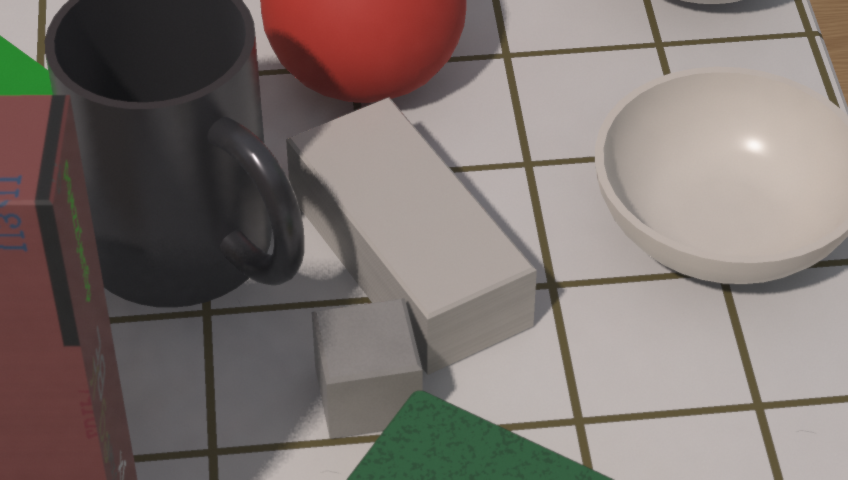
How far away from the viewer does the mug seen at (176,150) sit?
A) 63.7 cm
B) 136.1 cm
C) 29.8 cm
A
What distance separates the cube seen at (365,365) from the camera?
A) 120.2 cm
B) 63.4 cm
C) 227.9 cm
D) 432.2 cm
B
Range to the point at (479,287)?
A) 39.7 cm
B) 65.6 cm
B
The bowl seen at (727,173) is how far from the point at (39,75)?
A) 26.1 cm
B) 46.6 cm
A
For my depth test, please say which of the bowl seen at (727,173) and the point at (397,419) is the farther object.
A) the bowl seen at (727,173)
B) the point at (397,419)
A
Compute the depth of the point at (266,106) in camera coordinates.
A) 139.9 cm
B) 75.8 cm
B
Estimate the real-world distance between the mug seen at (176,150) and the block seen at (412,232).
A) 30.1 cm
B) 56.3 cm
C) 16.1 cm
D) 8.6 cm
D
